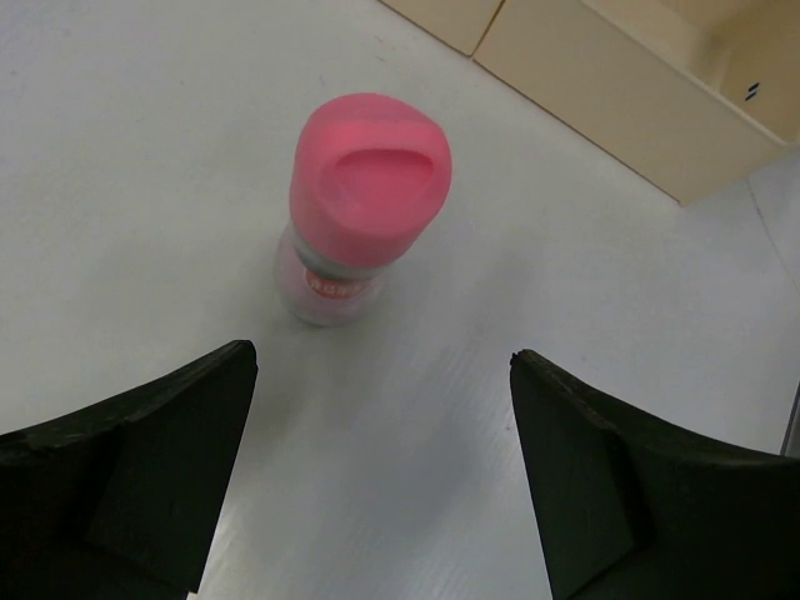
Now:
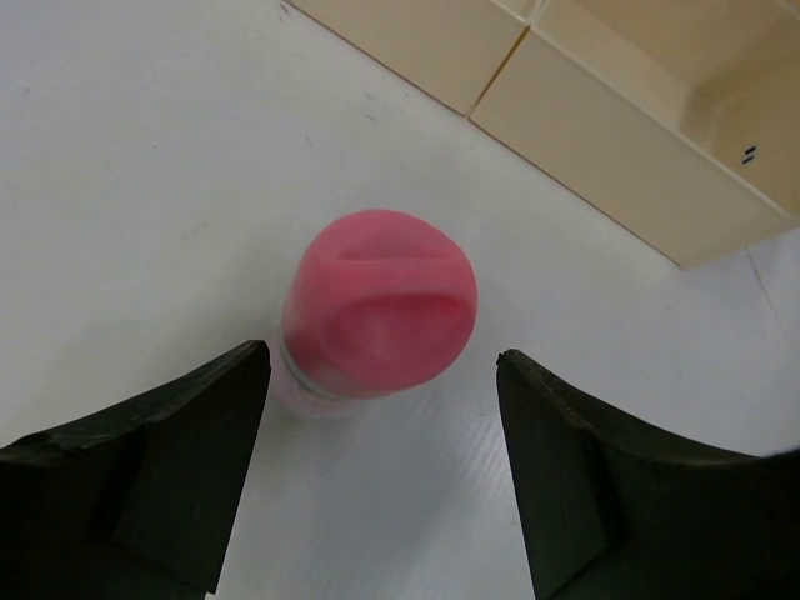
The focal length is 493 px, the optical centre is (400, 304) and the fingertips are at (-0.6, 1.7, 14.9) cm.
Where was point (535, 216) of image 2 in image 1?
[537, 153]
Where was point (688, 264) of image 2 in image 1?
[688, 200]
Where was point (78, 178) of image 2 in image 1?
[113, 112]
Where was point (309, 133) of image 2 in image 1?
[322, 71]
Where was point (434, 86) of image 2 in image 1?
[440, 28]
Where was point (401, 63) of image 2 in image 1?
[409, 6]
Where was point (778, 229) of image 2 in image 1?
[775, 156]
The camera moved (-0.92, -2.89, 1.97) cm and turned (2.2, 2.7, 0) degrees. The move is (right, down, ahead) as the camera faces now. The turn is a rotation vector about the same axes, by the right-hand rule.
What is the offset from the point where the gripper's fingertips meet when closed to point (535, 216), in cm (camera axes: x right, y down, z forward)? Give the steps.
Same point in image 1: (537, 153)
Lens distortion: small
With the camera's turn undone = (537, 153) rotated by (-2.2, -2.7, 0) degrees = (511, 175)
Parallax in y = 175 - 216 = -41 px
Pixels from centre = 175 - 304 = -129 px
Depth = (focal length * move down - pixels from centre * move ahead) / parallax = (493 * (-2.89) - (-129) * 1.97) / (-41) = (-1424.77 - (-254.13)) / (-41) = -1170.64 / (-41) = 28.6 cm
Right of the camera = (x - centre x) * depth / focal length = (535 - 400) * 28.6 / 493 = 7.8 cm
Down from the camera = (y - centre y) * depth / focal length = (216 - 304) * 28.6 / 493 = -5.1 cm
From the fingertips = (right, down, depth) - fingertips = (7.8, -5.1, 28.6) - (-0.6, 1.7, 14.9) = (8.4, -6.8, 13.7) cm
Between the fingers? no
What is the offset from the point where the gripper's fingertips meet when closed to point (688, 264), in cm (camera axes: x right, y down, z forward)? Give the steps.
Same point in image 1: (688, 200)
Lens distortion: small
With the camera's turn undone = (688, 200) rotated by (-2.2, -2.7, 0) degrees = (656, 222)
Parallax in y = 222 - 264 = -42 px
Pixels from centre = 222 - 304 = -82 px
Depth = (focal length * move down - pixels from centre * move ahead) / parallax = (493 * (-2.89) - (-82) * 1.97) / (-42) = (-1424.77 - (-161.54)) / (-42) = -1263.23 / (-42) = 30.1 cm
Right of the camera: about 17.8 cm
Down from the camera: about -2.5 cm
From the fingertips = (right, down, depth) - fingertips = (17.8, -2.5, 30.1) - (-0.6, 1.7, 14.9) = (18.4, -4.2, 15.2) cm
Between the fingers? no
